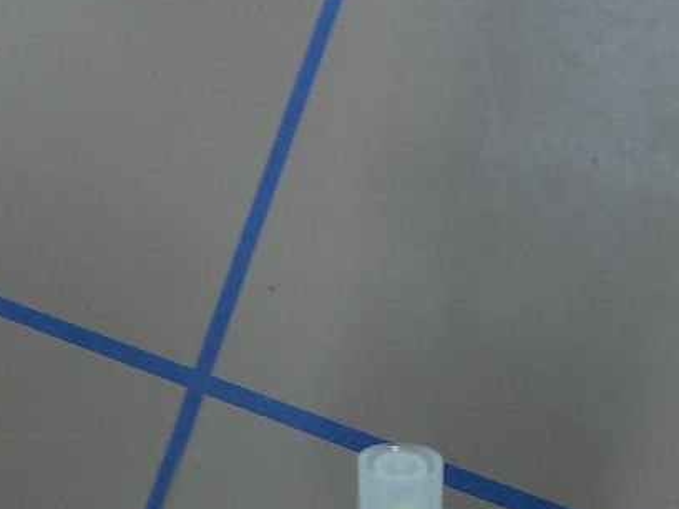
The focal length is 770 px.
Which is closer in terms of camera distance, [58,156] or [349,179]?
[349,179]

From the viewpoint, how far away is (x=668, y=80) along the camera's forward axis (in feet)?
1.21

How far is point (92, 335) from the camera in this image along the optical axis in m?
0.41

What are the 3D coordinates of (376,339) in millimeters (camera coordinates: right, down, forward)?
(18, 42, 381)

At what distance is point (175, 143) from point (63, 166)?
2.67 inches

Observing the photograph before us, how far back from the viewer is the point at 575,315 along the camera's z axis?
0.36 metres

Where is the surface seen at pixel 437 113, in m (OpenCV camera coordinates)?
(0.050, -0.073, 0.392)

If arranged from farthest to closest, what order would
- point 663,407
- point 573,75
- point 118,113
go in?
point 118,113
point 573,75
point 663,407

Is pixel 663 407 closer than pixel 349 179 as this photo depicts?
Yes

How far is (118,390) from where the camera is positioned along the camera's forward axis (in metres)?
0.41

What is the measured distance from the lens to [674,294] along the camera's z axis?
356 millimetres

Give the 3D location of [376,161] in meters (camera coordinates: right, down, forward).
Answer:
(0.019, -0.048, 0.395)

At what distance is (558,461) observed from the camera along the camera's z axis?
0.36 metres

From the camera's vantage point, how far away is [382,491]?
0.15 meters

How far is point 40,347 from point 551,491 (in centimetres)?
27.3

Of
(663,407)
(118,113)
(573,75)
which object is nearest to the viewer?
(663,407)

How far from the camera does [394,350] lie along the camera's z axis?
0.38 meters

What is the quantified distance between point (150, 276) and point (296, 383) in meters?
0.10

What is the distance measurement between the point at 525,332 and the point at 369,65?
0.16m

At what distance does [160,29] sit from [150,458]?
9.32 inches

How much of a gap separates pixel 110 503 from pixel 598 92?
32.2cm

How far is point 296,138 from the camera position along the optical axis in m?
0.41

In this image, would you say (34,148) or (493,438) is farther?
(34,148)
